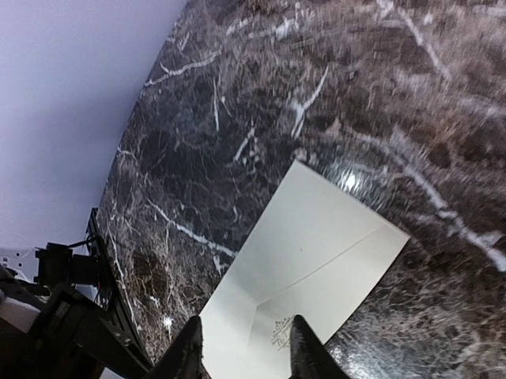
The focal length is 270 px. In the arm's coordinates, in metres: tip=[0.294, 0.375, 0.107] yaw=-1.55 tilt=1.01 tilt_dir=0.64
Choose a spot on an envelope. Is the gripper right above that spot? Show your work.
Envelope: pixel (317, 252)
Going straight down, the gripper lands at: (346, 300)
Offset right in the picture ≈ -0.021 m
Offset up in the picture ≈ 0.035 m
Picture right, in the arm's axes = (cos(yaw), sin(yaw)) = (cos(-1.55), sin(-1.55)) = (0.021, -1.000)
Picture up, in the arm's axes = (-sin(yaw), cos(yaw)) = (1.000, 0.021)
Move = offset right · picture right + offset up · picture up = -0.021 · (0.021, -1.000) + 0.035 · (1.000, 0.021) = (0.035, 0.022) m
New position = tip + move = (0.294, 0.375) + (0.035, 0.022) = (0.329, 0.397) m
Distance to move = √(0.035² + 0.022²) = 0.041 m
Lined up (within 0.02 m)? 0.041 ≥ 0.02, so no
